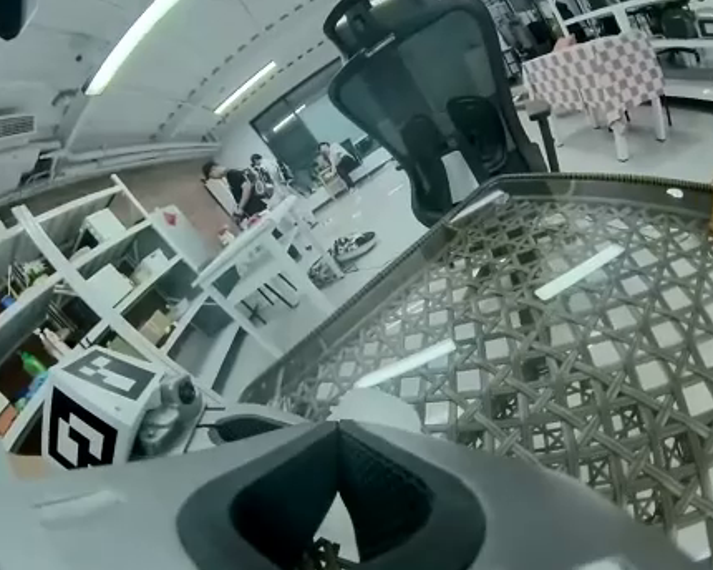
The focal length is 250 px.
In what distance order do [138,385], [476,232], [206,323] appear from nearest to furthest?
[138,385], [476,232], [206,323]

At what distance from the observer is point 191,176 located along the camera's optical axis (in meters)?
3.909

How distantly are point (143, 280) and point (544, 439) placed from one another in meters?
2.315

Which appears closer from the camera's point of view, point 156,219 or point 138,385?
point 138,385

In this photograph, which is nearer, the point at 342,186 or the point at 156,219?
the point at 156,219

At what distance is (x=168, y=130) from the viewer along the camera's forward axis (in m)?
2.994

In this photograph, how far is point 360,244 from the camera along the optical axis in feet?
7.328

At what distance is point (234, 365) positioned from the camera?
200.6cm

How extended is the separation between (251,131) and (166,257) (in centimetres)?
358.9

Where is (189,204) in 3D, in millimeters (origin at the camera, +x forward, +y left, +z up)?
(3452, 2674, 1335)

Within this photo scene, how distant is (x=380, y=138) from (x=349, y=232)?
215.9 centimetres

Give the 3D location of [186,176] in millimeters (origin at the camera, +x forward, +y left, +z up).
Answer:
(3746, 3036, 2007)

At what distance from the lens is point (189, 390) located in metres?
0.158

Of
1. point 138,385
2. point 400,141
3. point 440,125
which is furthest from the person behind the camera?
point 400,141

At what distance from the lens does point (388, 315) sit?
1.106 ft

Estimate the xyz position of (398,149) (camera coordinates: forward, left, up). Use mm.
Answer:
(808, -150, 470)

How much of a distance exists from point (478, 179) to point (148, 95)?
3.732m

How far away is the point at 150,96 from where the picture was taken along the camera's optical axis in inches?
81.31

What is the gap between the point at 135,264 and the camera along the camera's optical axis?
1.971 meters

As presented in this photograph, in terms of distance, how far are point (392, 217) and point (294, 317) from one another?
1.418 meters

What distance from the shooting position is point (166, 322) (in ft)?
5.157

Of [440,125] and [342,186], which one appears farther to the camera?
[342,186]

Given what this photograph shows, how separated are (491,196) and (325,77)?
17.552 feet
